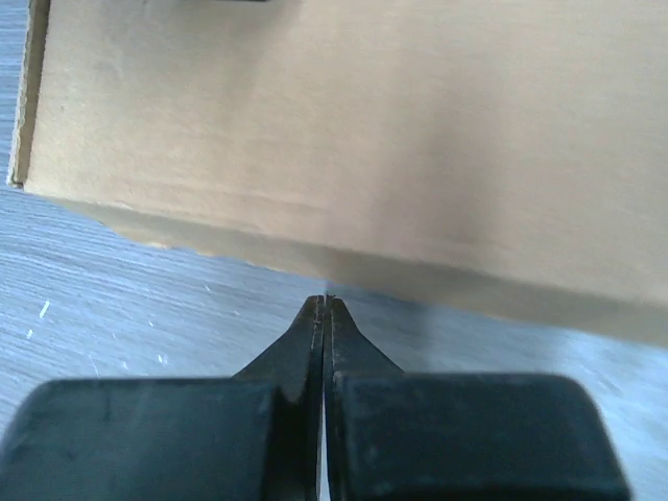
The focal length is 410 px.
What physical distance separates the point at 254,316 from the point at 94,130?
9.1 cm

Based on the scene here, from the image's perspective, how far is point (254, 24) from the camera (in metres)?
0.107

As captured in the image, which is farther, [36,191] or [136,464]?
[36,191]

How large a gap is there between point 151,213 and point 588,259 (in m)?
0.113

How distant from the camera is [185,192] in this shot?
0.377ft

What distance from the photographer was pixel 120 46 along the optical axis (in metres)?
0.122

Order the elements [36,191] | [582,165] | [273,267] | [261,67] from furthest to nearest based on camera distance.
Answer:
[273,267] > [36,191] > [261,67] > [582,165]

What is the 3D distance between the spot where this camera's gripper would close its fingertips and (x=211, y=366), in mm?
67

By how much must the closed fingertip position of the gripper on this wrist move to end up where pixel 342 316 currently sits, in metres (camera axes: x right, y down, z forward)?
(0.006, 0.000, -0.029)

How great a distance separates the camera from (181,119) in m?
0.115

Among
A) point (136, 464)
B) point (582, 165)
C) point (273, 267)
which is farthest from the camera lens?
point (273, 267)

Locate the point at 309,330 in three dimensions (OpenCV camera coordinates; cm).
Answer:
(-0.5, 2.0, 10.9)

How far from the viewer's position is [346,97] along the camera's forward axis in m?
0.102

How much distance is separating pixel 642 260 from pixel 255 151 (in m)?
0.094

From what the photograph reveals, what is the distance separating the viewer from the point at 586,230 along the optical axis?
0.088 m

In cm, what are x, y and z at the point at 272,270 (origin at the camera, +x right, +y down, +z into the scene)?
(-2.3, 0.7, 17.2)

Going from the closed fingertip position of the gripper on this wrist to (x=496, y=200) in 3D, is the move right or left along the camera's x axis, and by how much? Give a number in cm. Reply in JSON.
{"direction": "right", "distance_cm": 4.0}

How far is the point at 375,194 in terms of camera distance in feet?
0.332

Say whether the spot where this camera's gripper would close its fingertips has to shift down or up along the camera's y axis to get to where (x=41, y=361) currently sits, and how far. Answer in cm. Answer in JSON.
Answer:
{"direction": "down", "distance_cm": 3.8}

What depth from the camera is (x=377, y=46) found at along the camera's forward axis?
0.098 m

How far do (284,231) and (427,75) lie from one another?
0.051 m

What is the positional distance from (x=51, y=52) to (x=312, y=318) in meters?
0.119

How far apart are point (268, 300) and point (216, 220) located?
0.066m

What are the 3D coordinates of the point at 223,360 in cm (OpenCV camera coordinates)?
(-4.6, 4.6, 17.9)

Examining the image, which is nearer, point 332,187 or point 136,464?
point 136,464

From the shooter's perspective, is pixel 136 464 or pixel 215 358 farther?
pixel 215 358

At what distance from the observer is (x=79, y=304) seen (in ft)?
0.675
